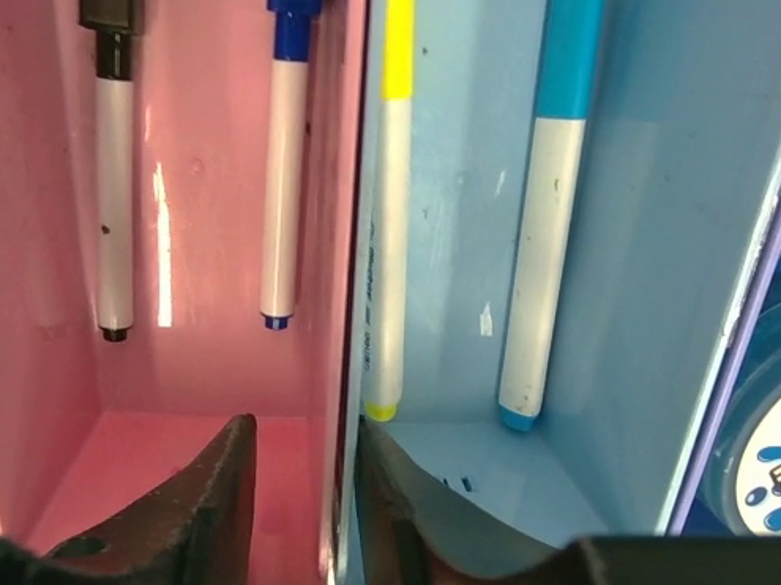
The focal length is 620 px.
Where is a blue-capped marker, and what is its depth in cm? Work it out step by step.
Pixel: (571, 38)
Edge pixels: (524, 201), (572, 208)
Size in the image = sqrt((572 - 524)**2 + (208 - 201)**2) = 49 px
True size ~ 1.3 cm
Depth = focal length * true size / size in the image = 620 * 1.3 / 49 = 16.4 cm
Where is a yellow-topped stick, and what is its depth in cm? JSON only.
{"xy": [388, 256], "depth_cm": 17.8}
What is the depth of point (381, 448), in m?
0.122
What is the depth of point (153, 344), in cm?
19.2
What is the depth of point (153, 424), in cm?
19.5
